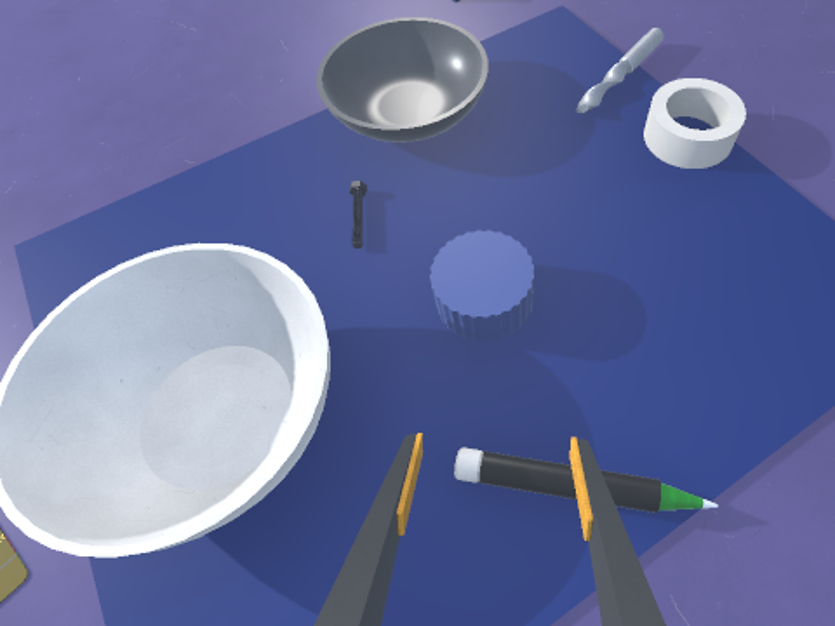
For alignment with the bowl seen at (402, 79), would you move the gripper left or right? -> It's left for the bowl seen at (402, 79).
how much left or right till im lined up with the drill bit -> Estimate: 6.9cm to the right.
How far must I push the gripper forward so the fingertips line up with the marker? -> 5.0cm or so.
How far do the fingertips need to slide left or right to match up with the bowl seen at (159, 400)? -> It's 14.2cm to the left.
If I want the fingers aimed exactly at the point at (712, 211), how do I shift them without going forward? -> 10.5cm to the right and 2.4cm up, then it's aligned.
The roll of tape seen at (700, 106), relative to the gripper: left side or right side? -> Right, as far as I can tell.
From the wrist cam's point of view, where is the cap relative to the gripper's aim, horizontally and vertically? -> Needs 0.7cm to the left and 0.4cm up to point at the cap.
